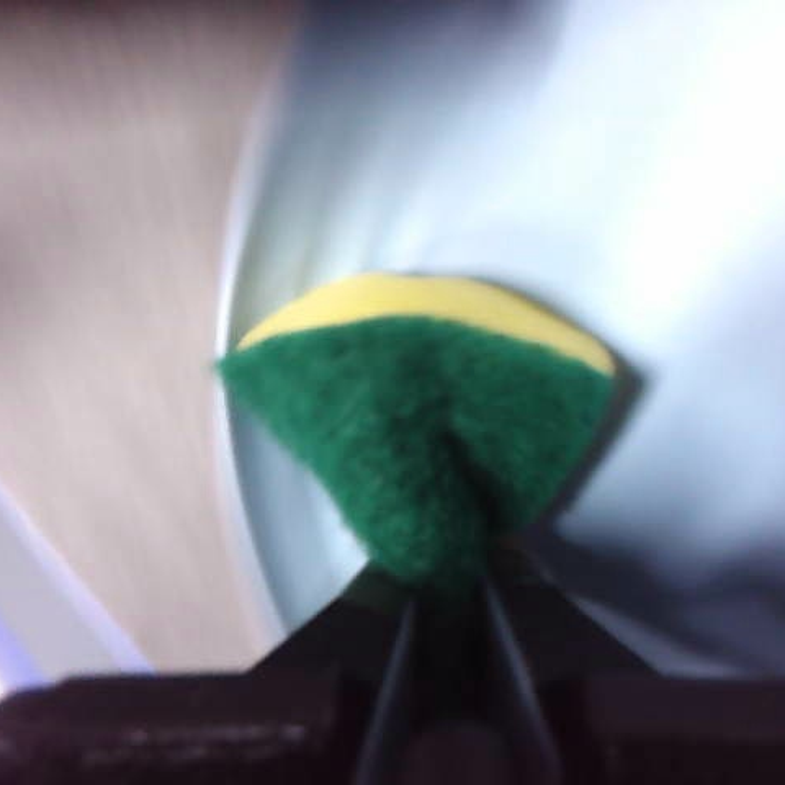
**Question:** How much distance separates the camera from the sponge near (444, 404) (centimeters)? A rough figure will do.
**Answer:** 11 centimeters

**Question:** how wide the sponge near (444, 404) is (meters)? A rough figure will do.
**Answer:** 0.05 meters

